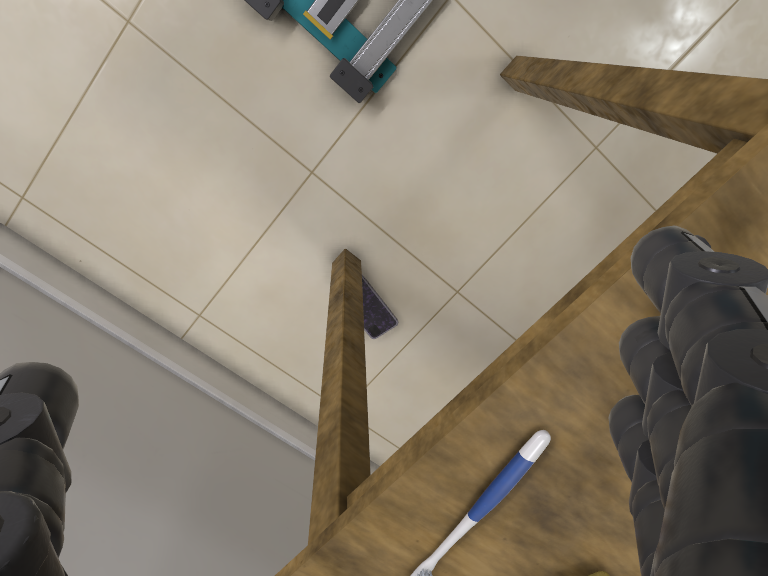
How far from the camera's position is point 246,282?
45.51 inches

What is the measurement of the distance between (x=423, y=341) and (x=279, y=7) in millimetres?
724

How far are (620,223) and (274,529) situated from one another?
0.92 metres

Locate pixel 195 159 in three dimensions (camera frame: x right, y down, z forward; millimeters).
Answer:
(-361, -246, 1046)

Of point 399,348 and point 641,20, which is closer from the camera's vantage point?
point 641,20

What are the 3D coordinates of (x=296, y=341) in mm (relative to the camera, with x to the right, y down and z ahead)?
(-196, 120, 1221)

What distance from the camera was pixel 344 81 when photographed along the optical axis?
0.94 meters

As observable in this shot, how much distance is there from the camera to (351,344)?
79.6 cm

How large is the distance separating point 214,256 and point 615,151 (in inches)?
32.90

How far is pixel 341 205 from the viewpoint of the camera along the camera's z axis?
1.10 metres

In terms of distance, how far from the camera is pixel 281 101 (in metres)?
1.01

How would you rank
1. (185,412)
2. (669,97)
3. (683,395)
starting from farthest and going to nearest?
1. (185,412)
2. (669,97)
3. (683,395)

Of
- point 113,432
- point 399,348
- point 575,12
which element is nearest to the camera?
point 113,432

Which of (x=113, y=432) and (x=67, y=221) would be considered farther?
(x=67, y=221)

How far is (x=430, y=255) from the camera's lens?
1153 mm

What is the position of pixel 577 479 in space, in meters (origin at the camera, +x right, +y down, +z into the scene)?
(0.151, 0.150, 0.428)

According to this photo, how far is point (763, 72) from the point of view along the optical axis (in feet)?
3.40

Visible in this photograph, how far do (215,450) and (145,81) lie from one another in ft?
2.28

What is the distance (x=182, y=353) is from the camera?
1.17 metres

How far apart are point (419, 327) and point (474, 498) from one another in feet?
2.62

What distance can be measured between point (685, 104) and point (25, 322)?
1.03m

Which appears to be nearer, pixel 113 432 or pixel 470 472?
pixel 470 472

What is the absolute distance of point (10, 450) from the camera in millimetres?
98
